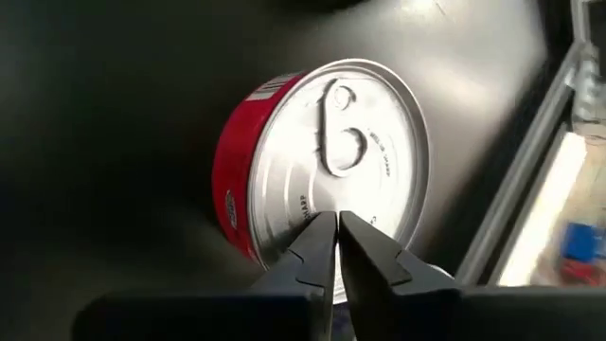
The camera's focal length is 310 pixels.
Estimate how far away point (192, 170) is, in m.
0.103
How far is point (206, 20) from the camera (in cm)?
9.9
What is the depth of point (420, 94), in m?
0.163
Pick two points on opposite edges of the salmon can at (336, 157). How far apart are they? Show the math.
Actual span ≈ 8.3 cm
Endpoints: (212, 180), (427, 141)
Span in the image = √((427 - 212)² + (180 - 141)²) = 219 px
